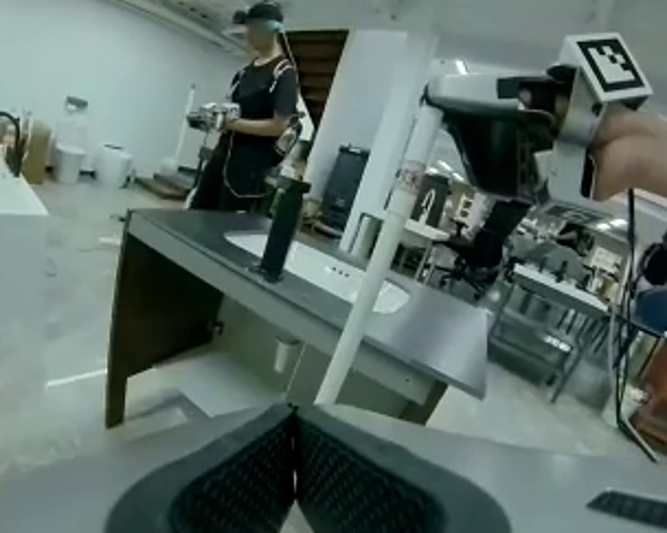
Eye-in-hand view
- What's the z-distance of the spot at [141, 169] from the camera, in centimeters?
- 420.2 centimeters
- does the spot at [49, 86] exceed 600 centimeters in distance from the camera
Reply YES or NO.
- NO
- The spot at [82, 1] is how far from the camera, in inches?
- 99.0 inches
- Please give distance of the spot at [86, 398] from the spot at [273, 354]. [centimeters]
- 69.1 centimeters
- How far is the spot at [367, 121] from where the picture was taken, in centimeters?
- 336.6 centimeters
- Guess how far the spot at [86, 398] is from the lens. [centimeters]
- 93.9 centimeters
